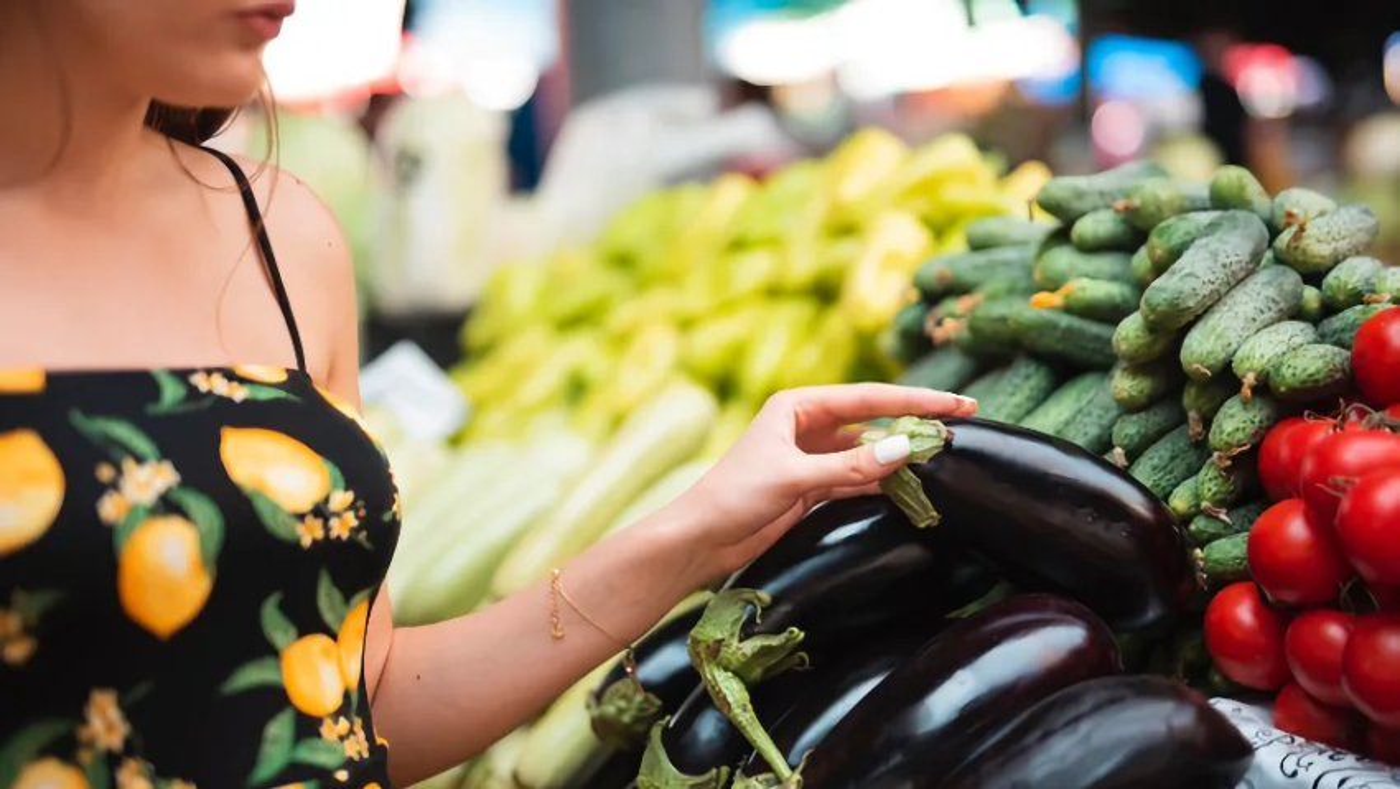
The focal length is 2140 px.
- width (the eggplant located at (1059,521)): 0.3 ft
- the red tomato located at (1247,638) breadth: 0.2 ft
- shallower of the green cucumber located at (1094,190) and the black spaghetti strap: The black spaghetti strap
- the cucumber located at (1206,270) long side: 0.3 ft
